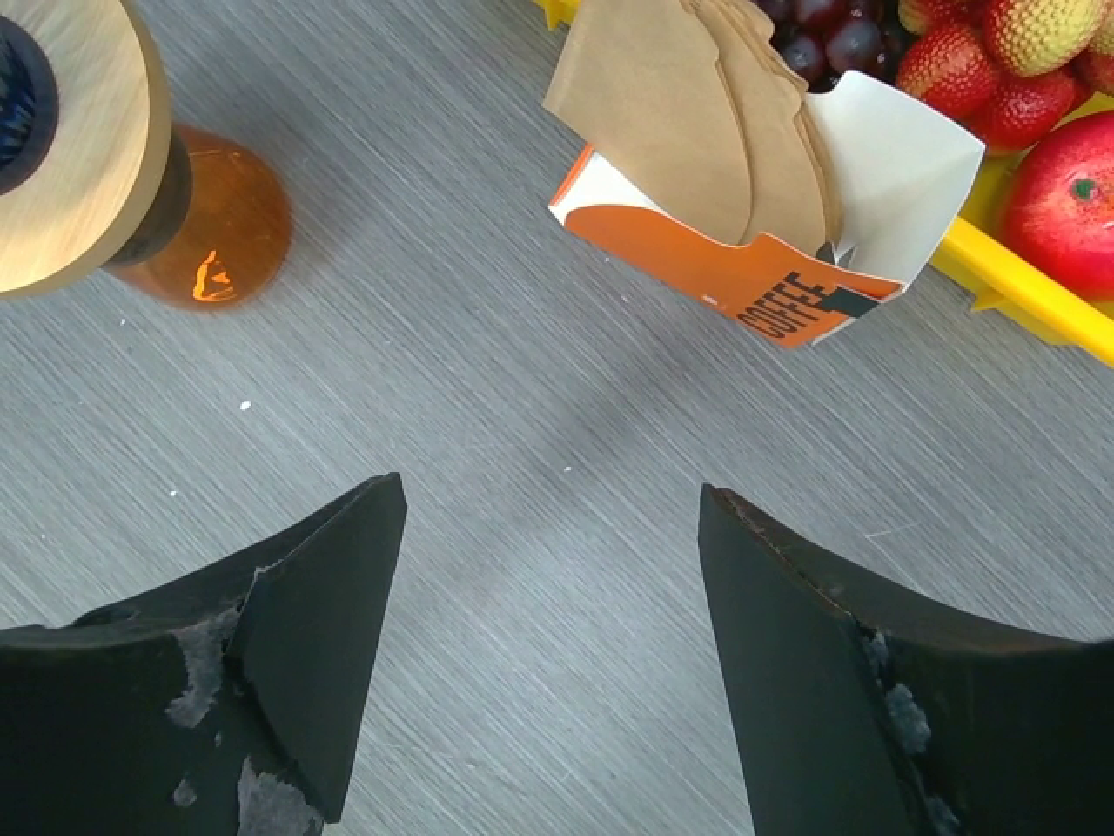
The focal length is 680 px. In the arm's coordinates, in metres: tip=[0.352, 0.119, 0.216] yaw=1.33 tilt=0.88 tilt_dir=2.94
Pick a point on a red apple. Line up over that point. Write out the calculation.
Red apple: at (1057, 218)
Going straight down, the gripper lands at: (571, 456)
Offset right in the image ≈ 0.199 m
Offset up in the image ≈ 0.101 m
Image right, in the arm's axes = (cos(yaw), sin(yaw)) = (cos(1.33), sin(1.33)) = (0.238, 0.971)
Image up, in the arm's axes = (-sin(yaw), cos(yaw)) = (-0.971, 0.238)
Move = offset right * image right + offset up * image up = 0.199 * (0.238, 0.971) + 0.101 * (-0.971, 0.238) = (-0.051, 0.217) m
Goal = tip + move = (0.352, 0.119) + (-0.051, 0.217) = (0.301, 0.336) m
Distance to move = sqrt((-0.051)^2 + 0.217^2) = 0.223 m
Already lined up (within 0.02 m)? 0.223 >= 0.02, so no
